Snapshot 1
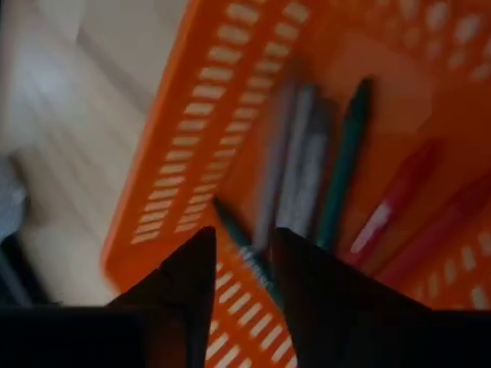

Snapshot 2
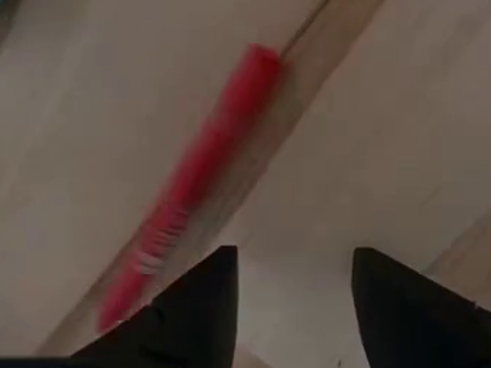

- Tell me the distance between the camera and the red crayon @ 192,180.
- 109 mm
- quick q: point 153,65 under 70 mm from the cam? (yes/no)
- no
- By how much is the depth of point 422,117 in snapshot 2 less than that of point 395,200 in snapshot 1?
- 28 mm
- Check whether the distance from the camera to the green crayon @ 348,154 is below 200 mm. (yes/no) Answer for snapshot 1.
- yes
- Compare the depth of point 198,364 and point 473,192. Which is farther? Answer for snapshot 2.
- point 473,192
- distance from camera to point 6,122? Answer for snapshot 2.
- 120 mm
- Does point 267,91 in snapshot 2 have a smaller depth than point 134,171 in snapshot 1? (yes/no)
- yes
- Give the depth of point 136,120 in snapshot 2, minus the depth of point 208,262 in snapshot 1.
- 33 mm
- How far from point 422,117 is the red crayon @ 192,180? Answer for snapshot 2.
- 52 mm
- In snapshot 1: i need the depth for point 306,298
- 77 mm
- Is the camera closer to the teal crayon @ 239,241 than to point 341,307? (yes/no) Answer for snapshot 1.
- no
